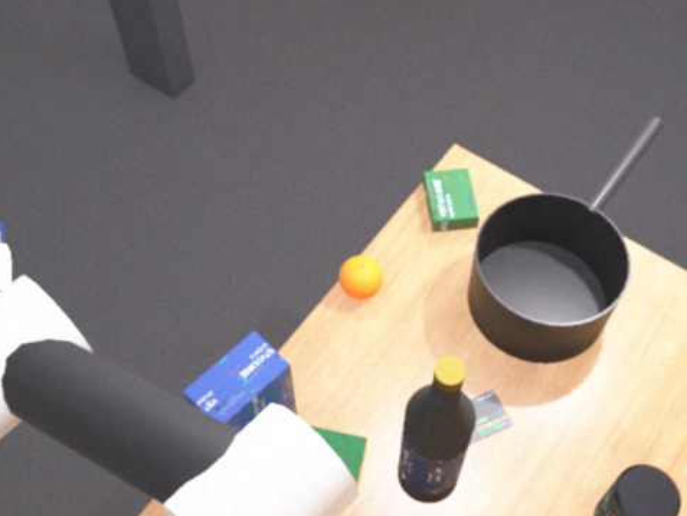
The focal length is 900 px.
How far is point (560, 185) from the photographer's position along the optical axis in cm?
235.7

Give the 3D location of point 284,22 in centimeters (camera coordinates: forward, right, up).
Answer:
(268.3, -17.6, 70.4)

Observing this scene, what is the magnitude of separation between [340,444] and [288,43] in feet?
5.840

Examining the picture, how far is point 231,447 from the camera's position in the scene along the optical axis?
23.46 inches

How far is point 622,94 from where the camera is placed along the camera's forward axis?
2526mm

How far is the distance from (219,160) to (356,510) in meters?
1.484

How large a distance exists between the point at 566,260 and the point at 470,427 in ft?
1.367

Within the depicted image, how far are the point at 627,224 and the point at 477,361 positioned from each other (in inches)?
49.64

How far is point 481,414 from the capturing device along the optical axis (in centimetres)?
114.1

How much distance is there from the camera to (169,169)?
7.855 feet

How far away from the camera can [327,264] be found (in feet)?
7.328

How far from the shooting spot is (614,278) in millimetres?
1185

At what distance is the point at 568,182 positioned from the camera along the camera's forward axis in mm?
2362

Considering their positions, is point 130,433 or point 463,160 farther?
point 463,160

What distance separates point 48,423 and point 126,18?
1890mm

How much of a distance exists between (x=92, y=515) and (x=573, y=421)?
1.178 m

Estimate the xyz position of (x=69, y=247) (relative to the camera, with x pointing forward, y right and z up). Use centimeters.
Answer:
(226.7, -68.1, 2.7)

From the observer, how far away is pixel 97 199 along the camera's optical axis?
7.690ft

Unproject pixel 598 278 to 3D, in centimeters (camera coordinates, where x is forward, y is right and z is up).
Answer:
(124.0, 35.7, -2.9)
